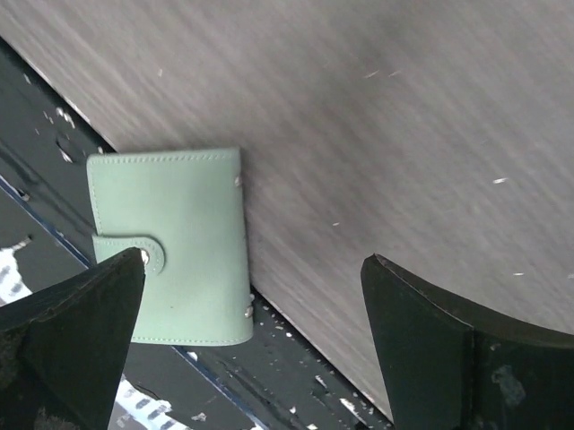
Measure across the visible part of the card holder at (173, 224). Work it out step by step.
Real span: about 10.4 cm
Opposite edges: (162, 151), (179, 345)
Span in the image = sqrt((179 - 162)^2 + (345 - 151)^2) = 195 px
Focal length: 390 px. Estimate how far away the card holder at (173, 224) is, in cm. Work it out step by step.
Depth = focal length * real span / span in the image = 390 * 10.4 / 195 = 20.8 cm
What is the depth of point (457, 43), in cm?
16.5
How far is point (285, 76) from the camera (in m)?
0.181
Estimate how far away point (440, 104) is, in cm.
17.4
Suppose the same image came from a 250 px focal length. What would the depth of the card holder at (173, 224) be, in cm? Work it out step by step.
Depth = focal length * real span / span in the image = 250 * 10.4 / 195 = 13.3 cm
